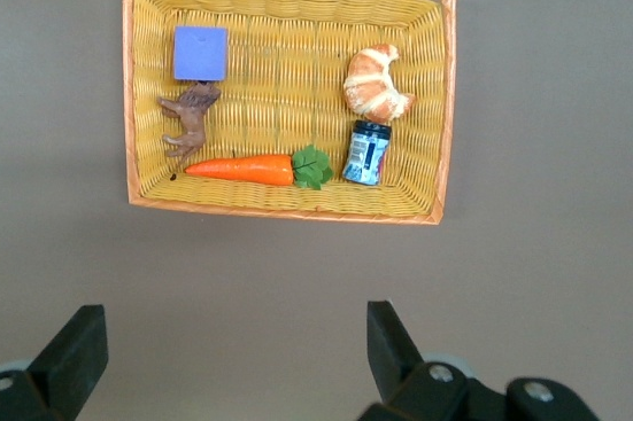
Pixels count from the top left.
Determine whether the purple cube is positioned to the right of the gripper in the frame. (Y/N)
N
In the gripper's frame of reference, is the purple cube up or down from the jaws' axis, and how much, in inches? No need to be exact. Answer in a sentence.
That's 5in up, gripper frame.
